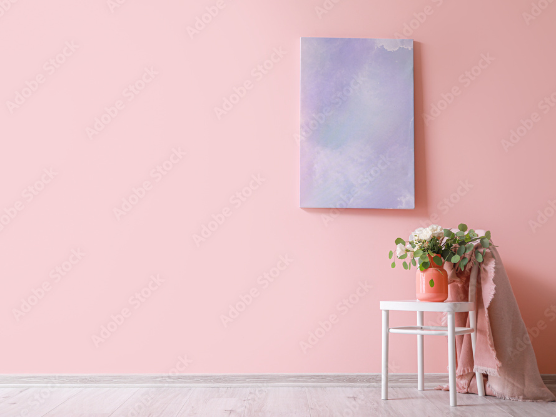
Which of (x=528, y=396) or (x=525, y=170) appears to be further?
(x=525, y=170)

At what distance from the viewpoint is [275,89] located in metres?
2.41

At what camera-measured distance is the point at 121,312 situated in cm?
230

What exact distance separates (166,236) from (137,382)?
675 millimetres

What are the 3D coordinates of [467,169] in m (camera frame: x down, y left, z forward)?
(-0.19, -0.93, 2.39)

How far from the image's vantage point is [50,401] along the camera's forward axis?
2.03 m

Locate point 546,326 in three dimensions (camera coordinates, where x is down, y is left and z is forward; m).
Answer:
(0.56, -1.28, 2.33)

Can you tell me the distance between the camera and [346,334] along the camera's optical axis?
2.31 m

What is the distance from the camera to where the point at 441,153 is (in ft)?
7.87

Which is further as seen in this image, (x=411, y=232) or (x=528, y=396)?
(x=411, y=232)

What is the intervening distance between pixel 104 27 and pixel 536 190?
2.25 m

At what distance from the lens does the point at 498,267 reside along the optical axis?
81.0 inches

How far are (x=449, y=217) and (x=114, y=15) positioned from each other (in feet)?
6.25

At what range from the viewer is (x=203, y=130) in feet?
7.83

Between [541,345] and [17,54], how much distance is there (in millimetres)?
2873

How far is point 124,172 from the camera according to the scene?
2361 millimetres

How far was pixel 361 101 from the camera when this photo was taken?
2.38 meters

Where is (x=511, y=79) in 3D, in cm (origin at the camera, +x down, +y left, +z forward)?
(-64, -116, 243)

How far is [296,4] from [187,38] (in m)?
0.56

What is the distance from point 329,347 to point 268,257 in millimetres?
505
